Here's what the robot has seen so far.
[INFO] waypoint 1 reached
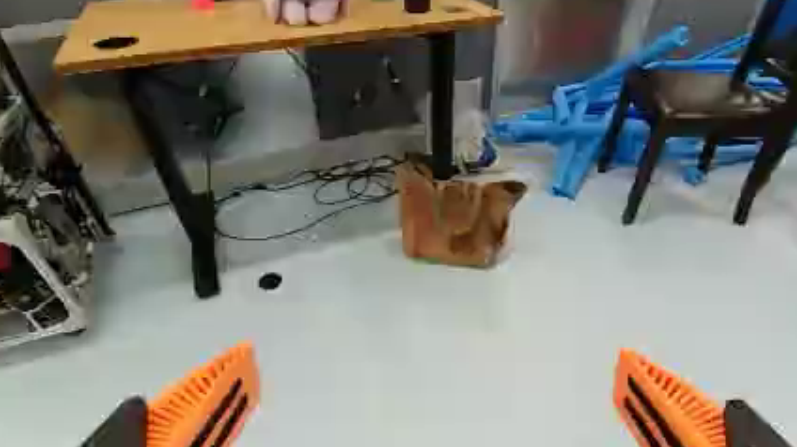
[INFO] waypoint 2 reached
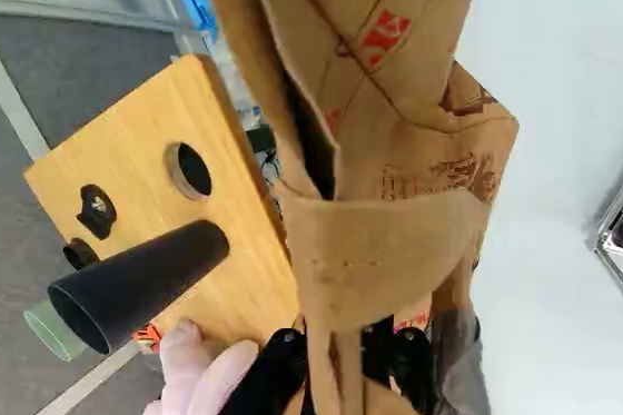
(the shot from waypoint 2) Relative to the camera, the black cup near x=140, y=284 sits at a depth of 27 cm.
